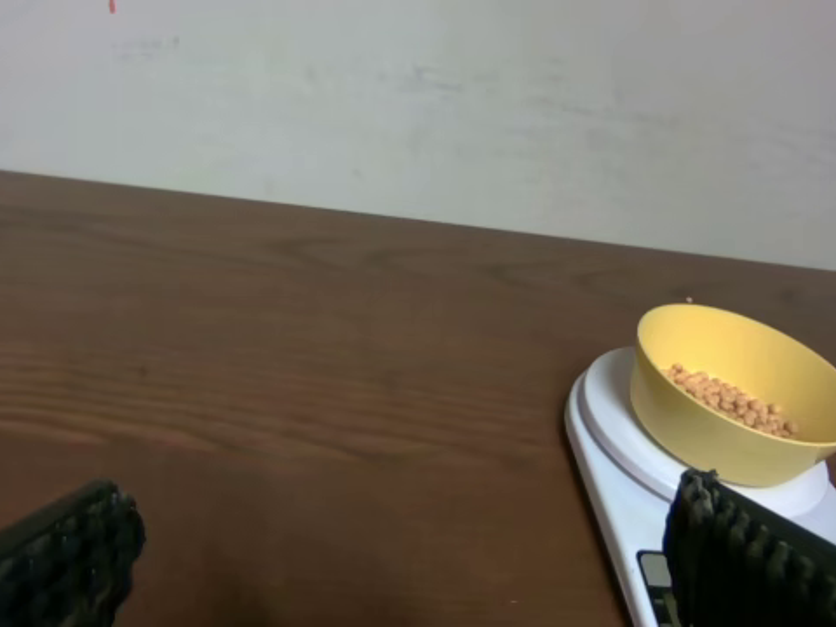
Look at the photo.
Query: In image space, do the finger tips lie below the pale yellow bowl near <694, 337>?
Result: yes
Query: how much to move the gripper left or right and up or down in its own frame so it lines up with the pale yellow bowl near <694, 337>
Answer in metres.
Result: right 0.18 metres; down 0.10 metres
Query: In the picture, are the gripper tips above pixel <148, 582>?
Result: yes
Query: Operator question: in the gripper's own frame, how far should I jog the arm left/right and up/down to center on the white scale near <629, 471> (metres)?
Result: right 0.12 metres; down 0.14 metres
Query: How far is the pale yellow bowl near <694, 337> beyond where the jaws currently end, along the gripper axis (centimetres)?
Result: approximately 25 centimetres
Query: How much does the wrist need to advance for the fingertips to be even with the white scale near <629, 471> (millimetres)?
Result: approximately 166 millimetres
